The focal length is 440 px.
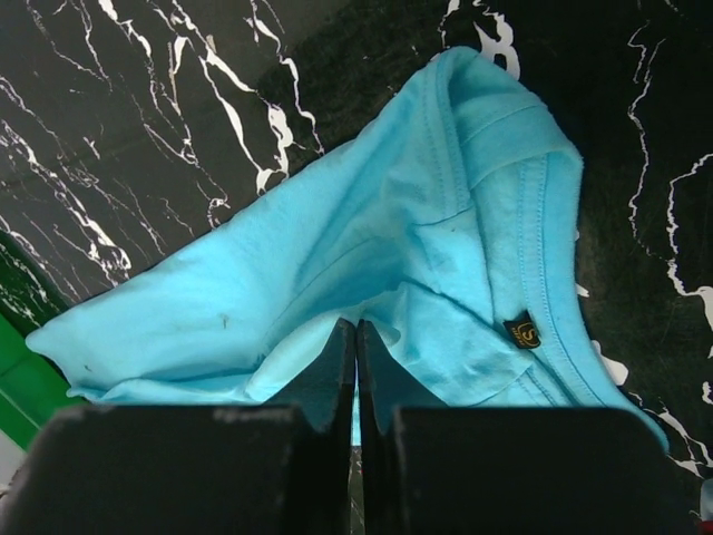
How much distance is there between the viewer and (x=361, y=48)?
178 mm

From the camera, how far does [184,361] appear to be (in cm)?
39.2

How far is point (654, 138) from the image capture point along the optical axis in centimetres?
15.1

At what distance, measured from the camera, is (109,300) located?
0.391m

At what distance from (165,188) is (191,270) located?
0.060 m

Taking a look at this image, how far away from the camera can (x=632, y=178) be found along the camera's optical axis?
6.31 inches

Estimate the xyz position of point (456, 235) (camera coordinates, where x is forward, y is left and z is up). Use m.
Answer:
(0.188, -0.041, 0.016)

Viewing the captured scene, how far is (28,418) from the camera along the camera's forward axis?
56.5 centimetres

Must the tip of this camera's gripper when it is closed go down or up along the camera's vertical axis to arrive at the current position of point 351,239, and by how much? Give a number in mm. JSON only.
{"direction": "up", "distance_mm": 36}

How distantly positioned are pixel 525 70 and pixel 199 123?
6.64 inches

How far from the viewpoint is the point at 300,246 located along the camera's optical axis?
0.242 m

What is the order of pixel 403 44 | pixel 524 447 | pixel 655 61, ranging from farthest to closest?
pixel 403 44 → pixel 655 61 → pixel 524 447

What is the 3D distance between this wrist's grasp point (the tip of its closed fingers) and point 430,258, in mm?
68

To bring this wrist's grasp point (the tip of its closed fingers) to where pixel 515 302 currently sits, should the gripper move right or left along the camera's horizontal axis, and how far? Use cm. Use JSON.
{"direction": "right", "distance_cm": 7.3}

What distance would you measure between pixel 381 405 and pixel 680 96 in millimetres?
144

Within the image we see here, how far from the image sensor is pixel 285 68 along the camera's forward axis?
0.647 ft

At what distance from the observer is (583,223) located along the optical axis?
0.582ft

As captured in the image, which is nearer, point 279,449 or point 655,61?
point 279,449

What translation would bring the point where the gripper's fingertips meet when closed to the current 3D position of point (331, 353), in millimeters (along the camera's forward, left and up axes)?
(-39, 6, -1)

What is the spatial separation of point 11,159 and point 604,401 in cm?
45.0

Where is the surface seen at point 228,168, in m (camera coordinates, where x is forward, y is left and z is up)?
(0.247, 0.075, 0.059)

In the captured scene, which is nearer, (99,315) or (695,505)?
(695,505)

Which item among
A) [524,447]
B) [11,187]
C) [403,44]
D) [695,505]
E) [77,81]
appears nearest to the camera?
[524,447]

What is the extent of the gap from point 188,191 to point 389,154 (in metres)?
0.148

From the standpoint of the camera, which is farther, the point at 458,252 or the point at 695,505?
the point at 695,505

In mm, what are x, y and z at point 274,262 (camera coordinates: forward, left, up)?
(262, 52, 6)

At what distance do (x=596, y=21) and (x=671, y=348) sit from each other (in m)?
0.140
